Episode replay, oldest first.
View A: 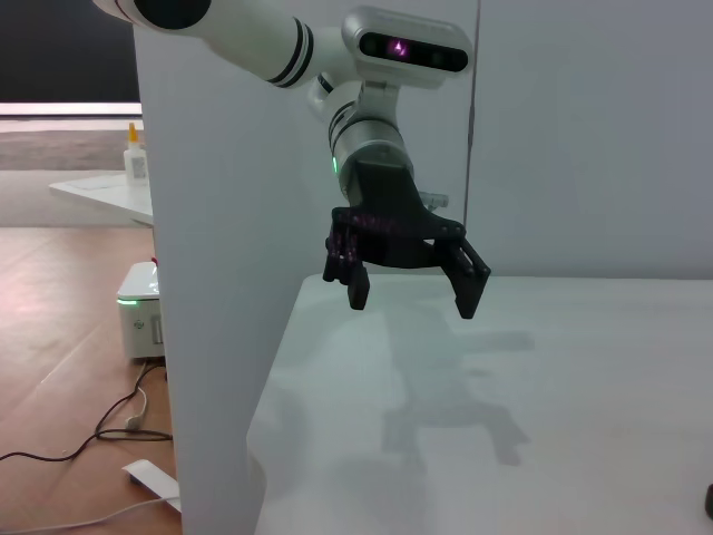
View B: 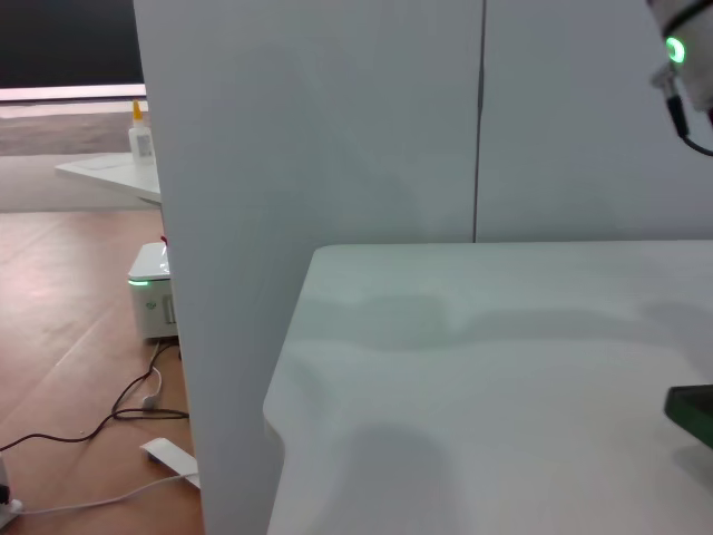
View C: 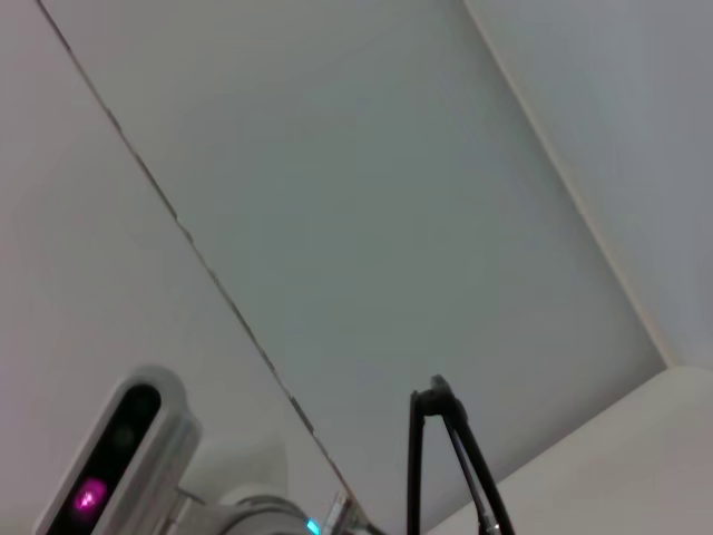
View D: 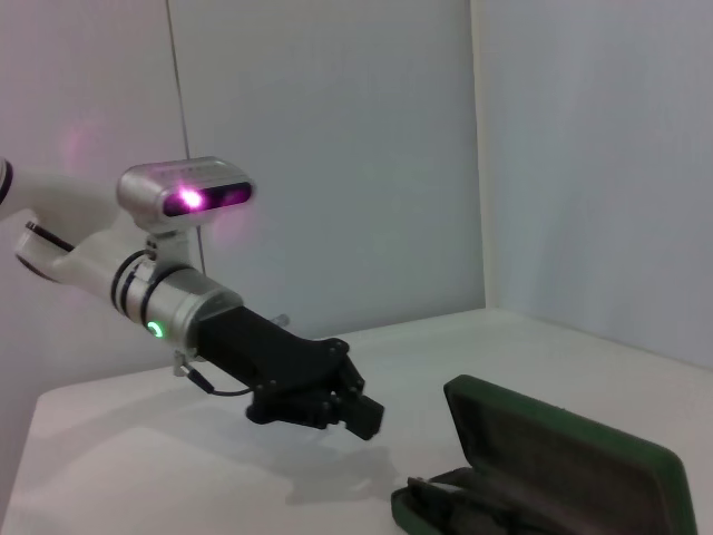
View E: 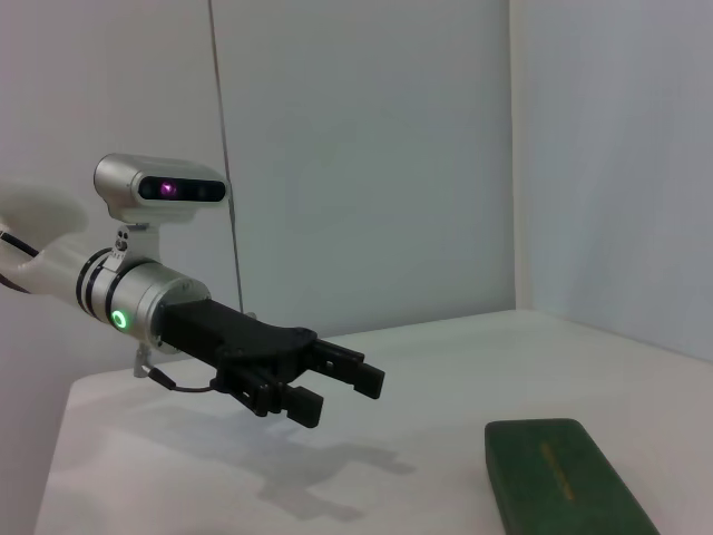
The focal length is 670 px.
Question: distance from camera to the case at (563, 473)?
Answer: 0.405 m

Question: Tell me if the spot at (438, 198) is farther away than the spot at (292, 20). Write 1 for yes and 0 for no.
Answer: 1

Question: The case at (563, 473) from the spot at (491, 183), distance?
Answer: 0.550 m

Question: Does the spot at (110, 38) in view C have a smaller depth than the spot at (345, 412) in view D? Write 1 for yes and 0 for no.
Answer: 0

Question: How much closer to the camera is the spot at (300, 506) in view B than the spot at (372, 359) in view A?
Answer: 0.214 m

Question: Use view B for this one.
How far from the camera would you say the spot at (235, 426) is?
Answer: 0.906 m

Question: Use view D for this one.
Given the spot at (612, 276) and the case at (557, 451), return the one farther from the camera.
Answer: The spot at (612, 276)

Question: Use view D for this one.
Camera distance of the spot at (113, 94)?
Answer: 0.702 m

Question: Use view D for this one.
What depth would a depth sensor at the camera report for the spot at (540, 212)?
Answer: 0.809 m

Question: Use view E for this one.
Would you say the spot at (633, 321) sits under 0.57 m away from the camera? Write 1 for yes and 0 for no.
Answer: 0

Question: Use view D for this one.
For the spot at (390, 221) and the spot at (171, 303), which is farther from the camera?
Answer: The spot at (390, 221)

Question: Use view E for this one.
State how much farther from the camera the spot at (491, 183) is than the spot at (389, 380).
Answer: 0.229 m

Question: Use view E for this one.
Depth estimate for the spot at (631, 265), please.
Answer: 0.734 m

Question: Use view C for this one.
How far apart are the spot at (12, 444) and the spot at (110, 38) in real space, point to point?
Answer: 0.388 m

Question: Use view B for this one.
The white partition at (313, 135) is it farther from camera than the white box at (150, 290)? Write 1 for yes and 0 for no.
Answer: 0

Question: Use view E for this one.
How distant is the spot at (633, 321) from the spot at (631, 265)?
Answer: 0.062 m

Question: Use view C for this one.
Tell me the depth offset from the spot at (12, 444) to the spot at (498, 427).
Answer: 0.110 m

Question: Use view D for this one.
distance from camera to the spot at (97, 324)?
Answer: 0.740 m

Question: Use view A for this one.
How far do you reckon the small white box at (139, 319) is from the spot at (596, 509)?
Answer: 2.039 m

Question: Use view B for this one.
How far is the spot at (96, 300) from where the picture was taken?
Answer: 2.576 m

